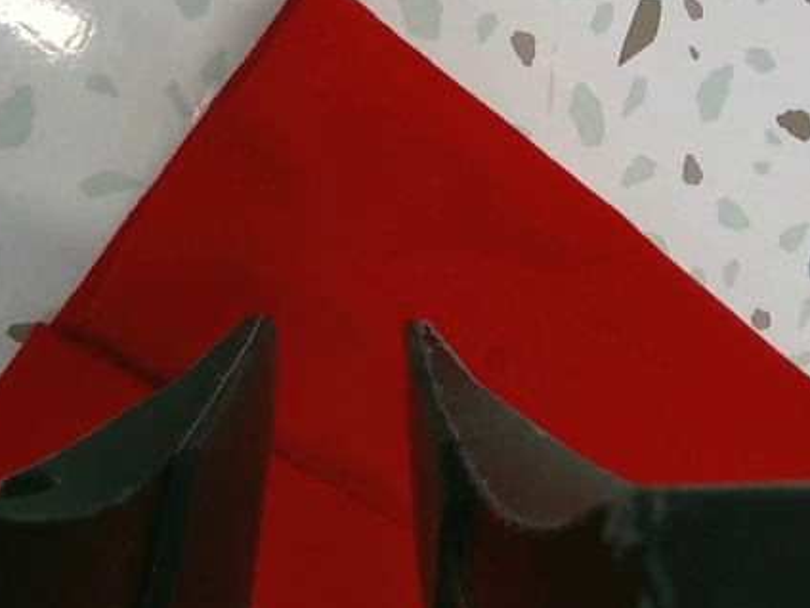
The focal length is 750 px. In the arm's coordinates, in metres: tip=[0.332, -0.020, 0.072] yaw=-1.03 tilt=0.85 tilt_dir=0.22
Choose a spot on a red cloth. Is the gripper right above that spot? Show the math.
Red cloth: at (386, 205)
Going straight down, the gripper lands at: (273, 289)
Offset right in the picture ≈ 0.033 m
Offset up in the picture ≈ 0.022 m
Picture right, in the arm's axes = (cos(yaw), sin(yaw)) = (cos(-1.03), sin(-1.03)) = (0.515, -0.857)
Picture up, in the arm's axes = (-sin(yaw), cos(yaw)) = (0.857, 0.515)
Move = offset right × picture right + offset up × picture up = 0.033 × (0.515, -0.857) + 0.022 × (0.857, 0.515) = (0.036, -0.017) m
Goal = tip + move = (0.332, -0.020) + (0.036, -0.017) = (0.368, -0.037) m
Length of the move = √(0.036² + (-0.017)²) = 0.040 m
Lined up (within 0.02 m)? 0.040 ≥ 0.02, so no
